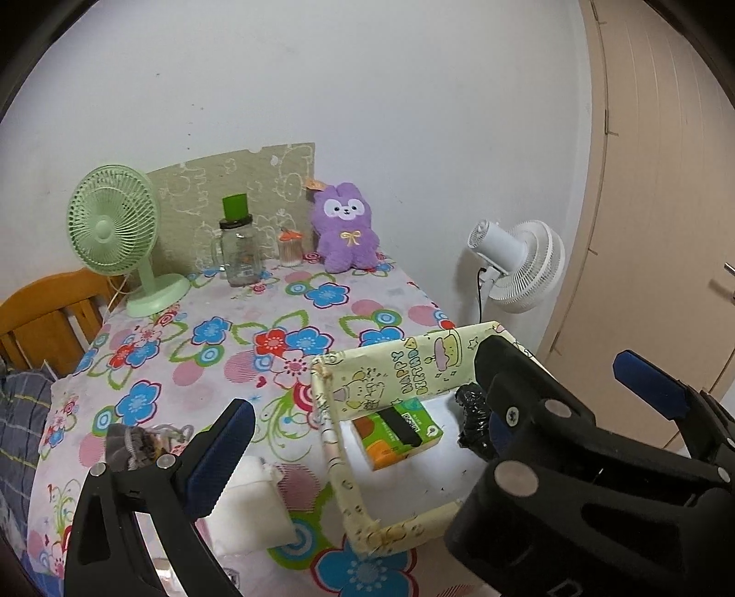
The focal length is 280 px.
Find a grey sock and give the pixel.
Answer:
(124, 443)

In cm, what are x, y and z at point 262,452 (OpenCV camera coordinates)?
(-11.0, 13.3, 25.2)

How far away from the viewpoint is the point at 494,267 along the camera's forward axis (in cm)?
72.4

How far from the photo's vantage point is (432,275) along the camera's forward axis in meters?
0.868

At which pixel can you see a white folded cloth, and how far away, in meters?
(248, 505), 0.174 meters

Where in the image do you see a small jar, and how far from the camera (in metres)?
(291, 248), 0.599 metres

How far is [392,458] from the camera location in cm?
22.5

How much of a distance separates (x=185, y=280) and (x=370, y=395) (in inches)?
21.09

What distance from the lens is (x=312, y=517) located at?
0.200 meters

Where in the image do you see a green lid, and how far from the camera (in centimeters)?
[236, 206], 47.0 centimeters

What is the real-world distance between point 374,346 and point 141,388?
13.61 inches

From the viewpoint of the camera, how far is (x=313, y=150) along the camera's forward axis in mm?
566

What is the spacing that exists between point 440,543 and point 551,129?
116.4 centimetres

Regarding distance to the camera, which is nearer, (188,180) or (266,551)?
(266,551)

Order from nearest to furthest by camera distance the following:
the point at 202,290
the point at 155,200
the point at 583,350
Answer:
1. the point at 155,200
2. the point at 202,290
3. the point at 583,350

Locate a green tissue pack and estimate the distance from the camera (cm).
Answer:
(398,432), 24.1 cm

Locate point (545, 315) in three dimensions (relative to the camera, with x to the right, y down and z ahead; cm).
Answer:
(83.1, -2.9, 116.2)

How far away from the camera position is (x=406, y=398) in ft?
0.928

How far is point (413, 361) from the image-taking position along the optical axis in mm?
263

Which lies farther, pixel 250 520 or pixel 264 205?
pixel 264 205

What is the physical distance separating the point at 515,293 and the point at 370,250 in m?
0.401

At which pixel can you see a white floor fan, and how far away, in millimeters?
(519, 262), 682 millimeters

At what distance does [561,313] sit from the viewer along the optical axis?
108.4cm
